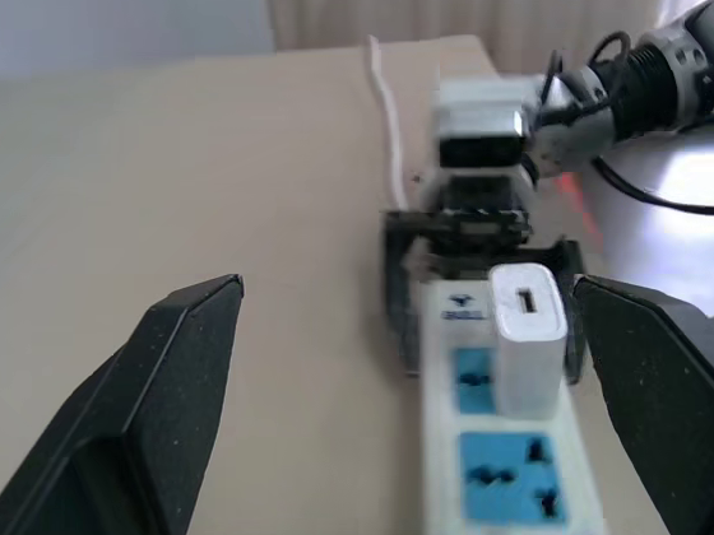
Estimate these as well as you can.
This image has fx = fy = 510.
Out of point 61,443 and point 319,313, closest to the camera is point 61,443.
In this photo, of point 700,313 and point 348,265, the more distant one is point 348,265.
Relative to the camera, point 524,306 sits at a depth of 187 mm.
